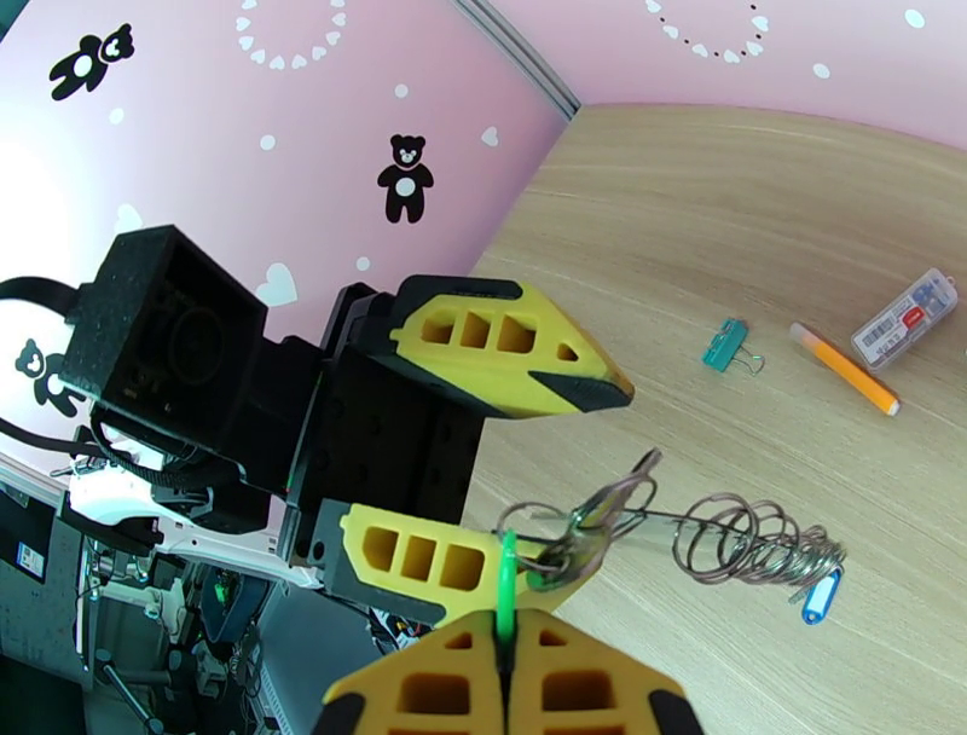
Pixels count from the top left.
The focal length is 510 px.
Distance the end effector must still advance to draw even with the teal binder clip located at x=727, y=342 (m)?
0.364 m in the pointing direction.
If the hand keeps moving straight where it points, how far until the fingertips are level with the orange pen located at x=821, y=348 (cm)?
The orange pen located at x=821, y=348 is 30.0 cm ahead.
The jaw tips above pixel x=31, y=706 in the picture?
Yes.
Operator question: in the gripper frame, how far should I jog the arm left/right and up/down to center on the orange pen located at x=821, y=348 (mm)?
Shift 286 mm right and 67 mm down.
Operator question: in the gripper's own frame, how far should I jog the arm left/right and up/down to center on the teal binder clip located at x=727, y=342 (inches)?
You'd move 8.5 in right and 3.6 in down.
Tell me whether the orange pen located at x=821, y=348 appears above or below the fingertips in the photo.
In the photo, the orange pen located at x=821, y=348 is above the fingertips.
